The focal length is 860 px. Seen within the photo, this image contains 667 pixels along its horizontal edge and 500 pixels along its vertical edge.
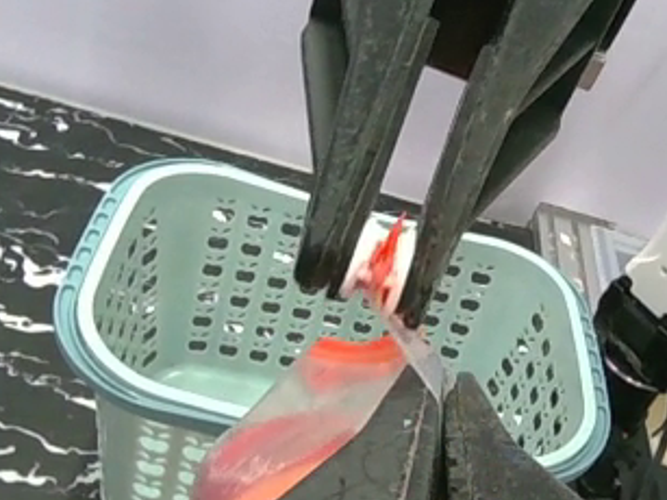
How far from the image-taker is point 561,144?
0.89m

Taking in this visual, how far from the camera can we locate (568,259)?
0.88m

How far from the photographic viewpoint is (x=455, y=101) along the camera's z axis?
873 millimetres

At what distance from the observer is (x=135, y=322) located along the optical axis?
56.1 centimetres

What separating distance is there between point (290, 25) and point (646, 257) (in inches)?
16.87

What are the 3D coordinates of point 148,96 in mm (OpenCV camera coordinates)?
(-186, -157, 914)

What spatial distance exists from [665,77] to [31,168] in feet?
1.99

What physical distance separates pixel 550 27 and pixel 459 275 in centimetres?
44.8

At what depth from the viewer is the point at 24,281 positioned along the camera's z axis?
68.2cm

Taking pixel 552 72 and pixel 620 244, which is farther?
pixel 620 244

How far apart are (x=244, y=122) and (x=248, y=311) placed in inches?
13.74

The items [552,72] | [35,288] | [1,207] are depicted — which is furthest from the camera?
[1,207]

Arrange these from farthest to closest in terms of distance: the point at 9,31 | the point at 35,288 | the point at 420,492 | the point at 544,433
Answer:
the point at 9,31 > the point at 35,288 > the point at 544,433 > the point at 420,492

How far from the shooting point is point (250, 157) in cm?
88.9

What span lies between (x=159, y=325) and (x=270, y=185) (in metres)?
0.13

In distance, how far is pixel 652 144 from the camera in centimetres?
87.9

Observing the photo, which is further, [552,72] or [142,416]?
[142,416]

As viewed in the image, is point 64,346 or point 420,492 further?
point 64,346

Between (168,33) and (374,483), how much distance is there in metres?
0.83

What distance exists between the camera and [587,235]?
918 mm

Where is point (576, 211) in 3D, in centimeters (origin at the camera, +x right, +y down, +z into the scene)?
(27.7, -4.4, 94.5)

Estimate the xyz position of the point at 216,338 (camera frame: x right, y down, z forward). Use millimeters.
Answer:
(-82, 64, 629)

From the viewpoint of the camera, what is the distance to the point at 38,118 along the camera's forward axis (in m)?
0.85
